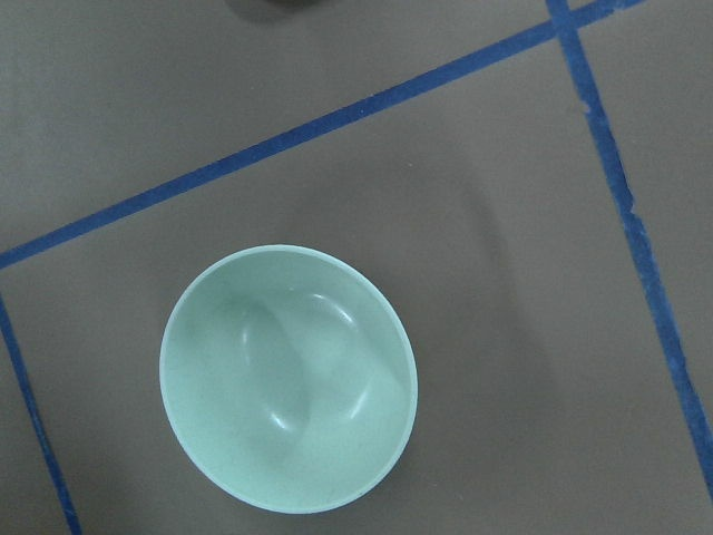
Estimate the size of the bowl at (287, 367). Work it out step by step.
Real size ≈ 13.6 cm
Edge pixels: (245, 250), (331, 509)
Size in the image = √((331 - 245)² + (509 - 250)²) = 273 px
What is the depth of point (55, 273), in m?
0.349
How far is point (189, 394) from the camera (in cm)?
28.4
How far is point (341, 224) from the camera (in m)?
0.302
